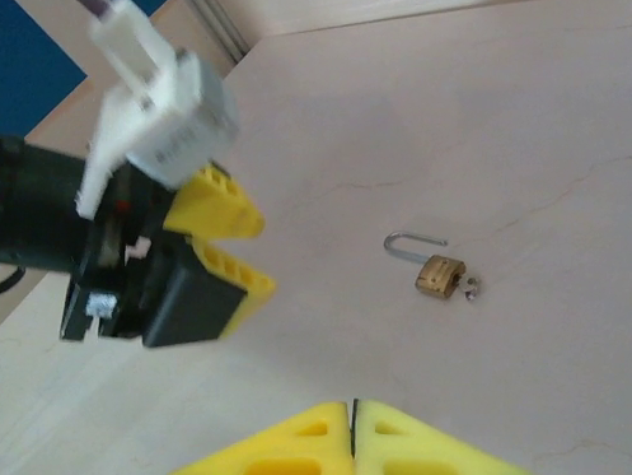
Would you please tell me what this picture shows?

An open brass-coloured padlock with a metal shackle lies on a pale surface, with a black, white and yellow robotic gripper on the left and two yellow gripper fingers at the bottom edge.

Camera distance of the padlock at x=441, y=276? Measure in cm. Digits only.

35.3

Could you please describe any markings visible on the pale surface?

The surface has faint, thin, brownish lines that look like veins or cracks.

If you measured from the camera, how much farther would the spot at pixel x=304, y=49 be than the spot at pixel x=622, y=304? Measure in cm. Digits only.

48.0

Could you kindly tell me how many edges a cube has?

A cube has twelve edges.

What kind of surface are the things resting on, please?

They are resting on a broad, flat, pale surface with a slightly pinkish-grey tone.

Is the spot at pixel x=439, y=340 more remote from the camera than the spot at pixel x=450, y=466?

yes

